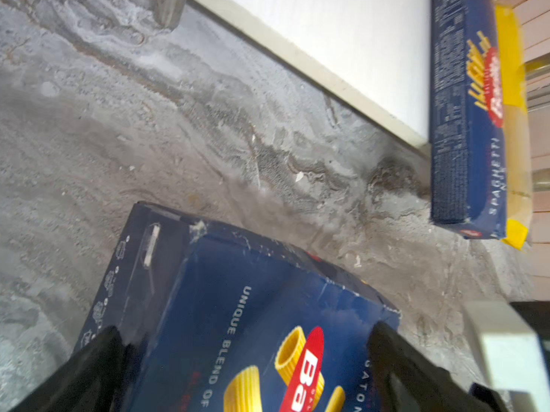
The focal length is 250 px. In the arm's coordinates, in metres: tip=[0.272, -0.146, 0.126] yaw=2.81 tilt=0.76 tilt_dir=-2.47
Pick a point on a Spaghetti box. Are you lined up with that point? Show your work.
Spaghetti box: pixel (467, 110)
Spot straight below the gripper: (233, 333)
Offset right in the picture ≈ 0.241 m
Offset up in the picture ≈ 0.147 m
Picture right, in the arm's axes = (cos(yaw), sin(yaw)) = (cos(2.81), sin(2.81)) = (-0.946, 0.326)
Picture up, in the arm's axes = (-sin(yaw), cos(yaw)) = (-0.326, -0.946)
Move = offset right × picture right + offset up × picture up = 0.241 × (-0.946, 0.326) + 0.147 × (-0.326, -0.946) = (-0.276, -0.060) m
Goal = tip + move = (0.272, -0.146) + (-0.276, -0.060) = (-0.004, -0.206) m
Length of the move = √((-0.276)² + (-0.060)²) = 0.282 m
Lined up (within 0.02 m)? 0.282 ≥ 0.02, so no
